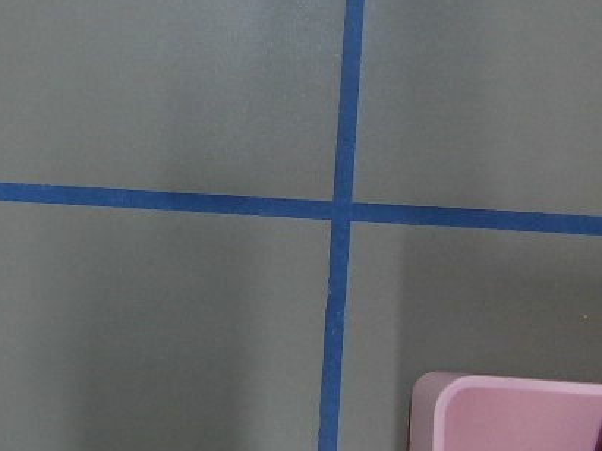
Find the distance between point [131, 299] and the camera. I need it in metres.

Looks like 0.356 metres.

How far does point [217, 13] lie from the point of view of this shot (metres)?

The depth is 0.372 metres.

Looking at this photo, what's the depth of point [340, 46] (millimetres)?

Close to 370 millimetres.

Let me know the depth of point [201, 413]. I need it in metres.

It's roughly 0.350 metres from the lens.

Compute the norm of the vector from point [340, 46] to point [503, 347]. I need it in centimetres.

About 18.0 centimetres apart.

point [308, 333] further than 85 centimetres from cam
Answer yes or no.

no

